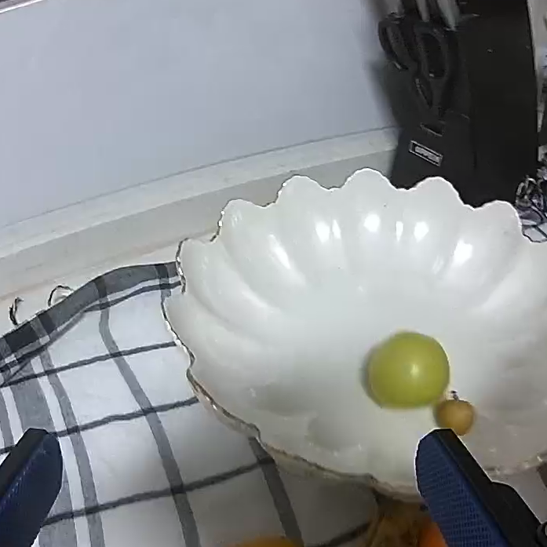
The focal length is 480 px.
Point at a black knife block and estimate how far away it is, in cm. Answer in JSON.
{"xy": [471, 99], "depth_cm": 35.1}
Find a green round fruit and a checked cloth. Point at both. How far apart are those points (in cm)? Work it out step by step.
Green round fruit: pixel (407, 370), depth ≈ 27.4 cm
Checked cloth: pixel (118, 460), depth ≈ 28.6 cm
Gap in the image plane ≈ 18.5 cm
Depth gap = 28.6 - 27.4 = 1.2 cm
Straight-line distance = sqrt(gap in the image plane^2 + depth gap^2) = sqrt(18.5^2 + 1.2^2) = 18.5 cm
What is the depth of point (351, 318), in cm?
35.5
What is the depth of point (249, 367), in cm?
31.7
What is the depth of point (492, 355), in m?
0.310
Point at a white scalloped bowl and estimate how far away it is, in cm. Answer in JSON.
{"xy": [322, 256], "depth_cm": 38.8}
